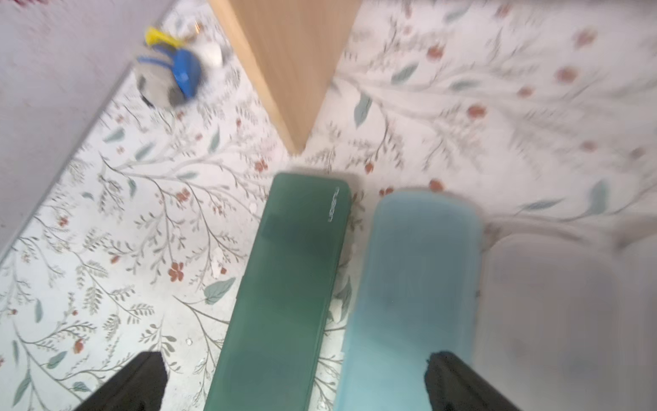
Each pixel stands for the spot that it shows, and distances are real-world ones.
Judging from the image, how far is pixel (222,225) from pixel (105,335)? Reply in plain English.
From pixel (222,225) to pixel (105,335) it is 5.8 inches.
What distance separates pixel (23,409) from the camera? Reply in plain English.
In this image, the depth of pixel (23,409) is roughly 9.3 inches.
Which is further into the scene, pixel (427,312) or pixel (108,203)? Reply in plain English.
As for pixel (427,312) and pixel (108,203), the farther away is pixel (108,203).
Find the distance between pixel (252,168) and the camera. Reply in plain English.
From the lens, pixel (252,168) is about 11.3 inches away.
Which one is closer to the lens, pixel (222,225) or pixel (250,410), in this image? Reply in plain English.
Pixel (222,225) and pixel (250,410) differ in depth, and the closer of them is pixel (250,410).
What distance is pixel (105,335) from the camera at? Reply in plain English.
The range from the camera to pixel (105,335) is 9.8 inches.
